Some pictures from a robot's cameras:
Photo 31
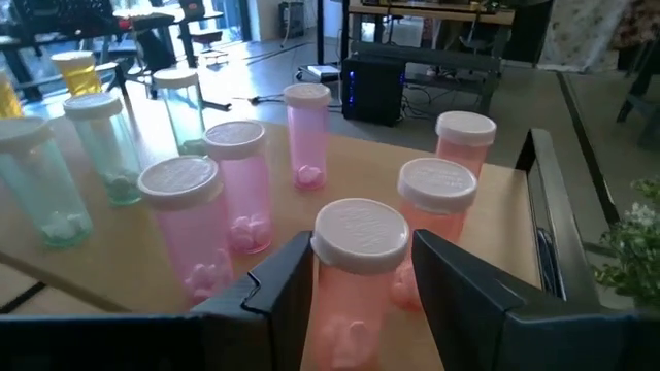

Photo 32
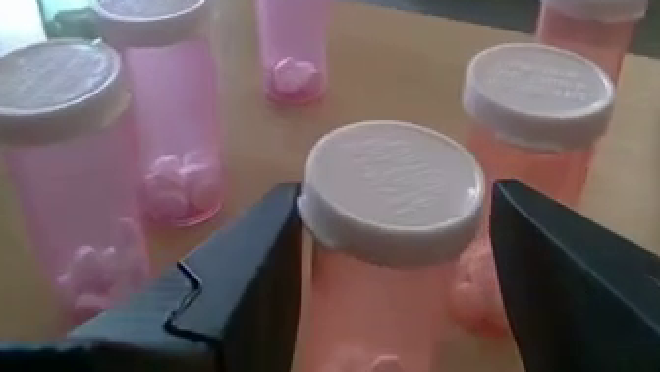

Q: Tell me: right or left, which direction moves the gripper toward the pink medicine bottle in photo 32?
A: left
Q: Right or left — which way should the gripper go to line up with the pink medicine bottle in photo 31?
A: left
